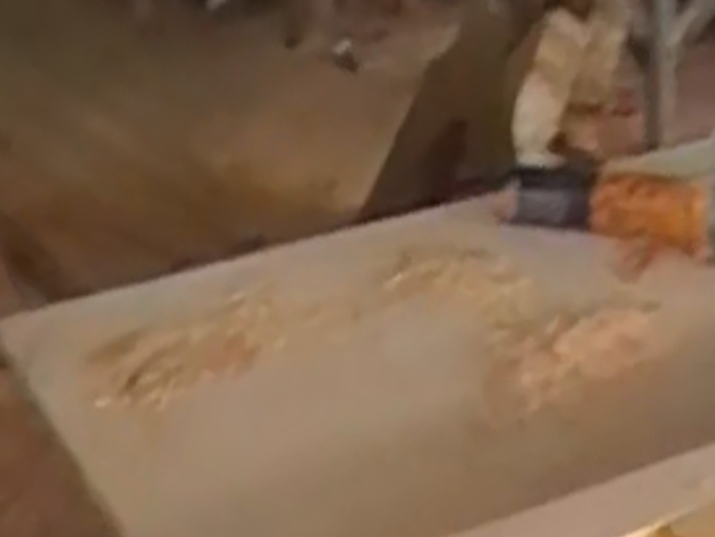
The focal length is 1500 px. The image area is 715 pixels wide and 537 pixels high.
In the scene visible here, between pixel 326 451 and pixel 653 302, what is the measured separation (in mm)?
301

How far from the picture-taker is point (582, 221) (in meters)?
1.255

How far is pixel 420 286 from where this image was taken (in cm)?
128.6

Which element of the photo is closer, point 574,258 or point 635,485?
point 635,485

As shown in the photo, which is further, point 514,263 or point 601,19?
point 601,19

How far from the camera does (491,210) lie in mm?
1313

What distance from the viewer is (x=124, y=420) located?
1.092 metres

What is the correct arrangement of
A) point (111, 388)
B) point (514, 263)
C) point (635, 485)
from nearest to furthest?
point (635, 485) → point (111, 388) → point (514, 263)

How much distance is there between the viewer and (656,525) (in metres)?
0.805

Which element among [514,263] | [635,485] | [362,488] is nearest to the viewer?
[635,485]

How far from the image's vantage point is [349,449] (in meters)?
1.025

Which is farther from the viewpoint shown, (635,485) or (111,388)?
(111,388)

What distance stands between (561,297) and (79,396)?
38.3 cm

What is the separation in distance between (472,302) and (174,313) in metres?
0.246

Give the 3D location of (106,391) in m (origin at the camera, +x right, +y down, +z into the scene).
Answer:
(-0.184, 0.090, 1.094)

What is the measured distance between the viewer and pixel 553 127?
2.764 metres

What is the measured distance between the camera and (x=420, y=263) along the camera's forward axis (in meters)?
1.288

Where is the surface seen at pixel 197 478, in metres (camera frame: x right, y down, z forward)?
(-0.112, 0.147, 1.051)

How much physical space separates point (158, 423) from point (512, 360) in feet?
0.861

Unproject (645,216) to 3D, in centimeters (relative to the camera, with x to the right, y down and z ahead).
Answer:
(23.4, -4.2, 122.6)

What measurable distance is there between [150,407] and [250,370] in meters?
0.079

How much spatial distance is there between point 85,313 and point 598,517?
0.526 meters

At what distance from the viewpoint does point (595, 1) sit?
263.3 cm
